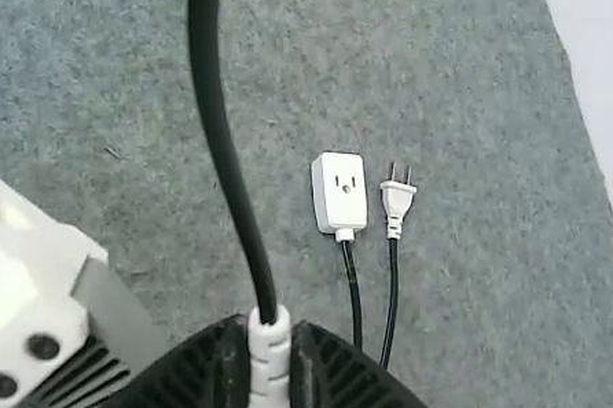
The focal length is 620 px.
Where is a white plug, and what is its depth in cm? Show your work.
Position in the image: (338, 172)
Edge pixels: (335, 153), (343, 239)
Apparent span = √((343 - 335)² + (239 - 153)²) = 86 px
Actual span ≈ 5.6 cm
Depth = focal length · actual span / apparent span = 620 · 5.6 / 86 = 40.4 cm
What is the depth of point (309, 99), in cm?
41.8
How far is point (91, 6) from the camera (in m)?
0.366
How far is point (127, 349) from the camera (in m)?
0.122
